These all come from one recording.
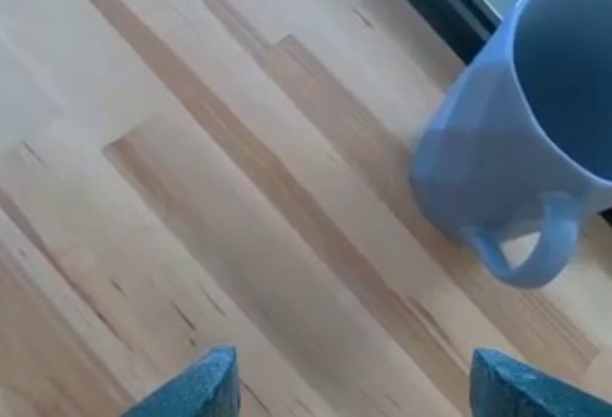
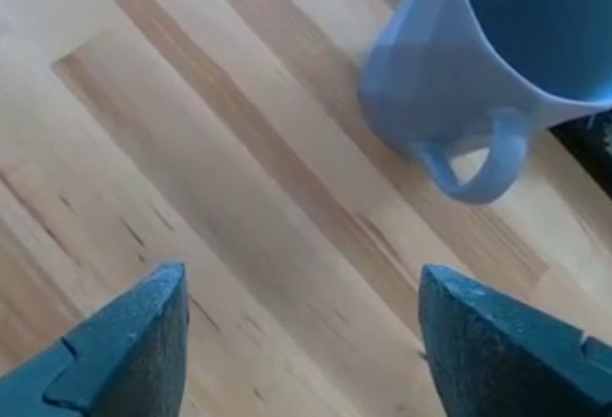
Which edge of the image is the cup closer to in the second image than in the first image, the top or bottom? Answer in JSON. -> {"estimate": "top"}
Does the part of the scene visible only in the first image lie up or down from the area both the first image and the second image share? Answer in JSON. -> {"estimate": "up"}
